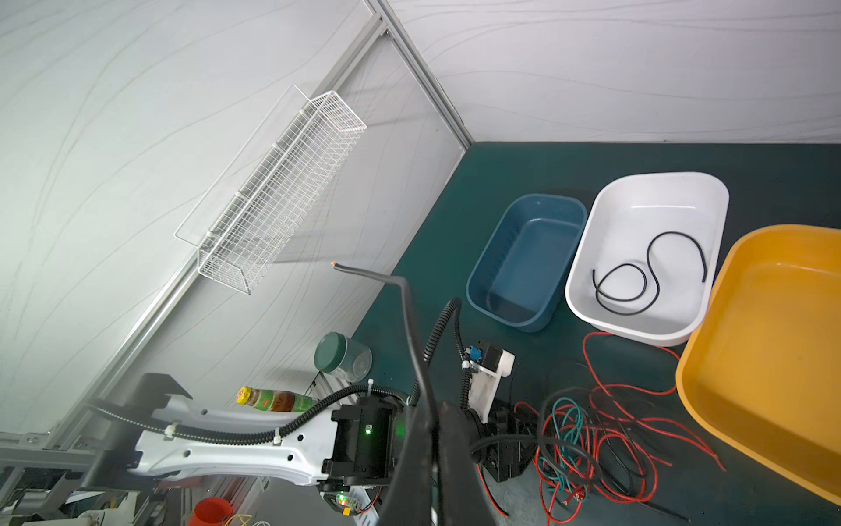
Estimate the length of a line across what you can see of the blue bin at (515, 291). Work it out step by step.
Physical size: about 24.9 cm
Edge pixels: (498, 320), (560, 196)
Size in pixels = sqrt((560 - 498)^2 + (320 - 196)^2) = 139 px
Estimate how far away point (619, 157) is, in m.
0.591
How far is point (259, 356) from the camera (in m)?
0.709
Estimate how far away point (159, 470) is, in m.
0.281
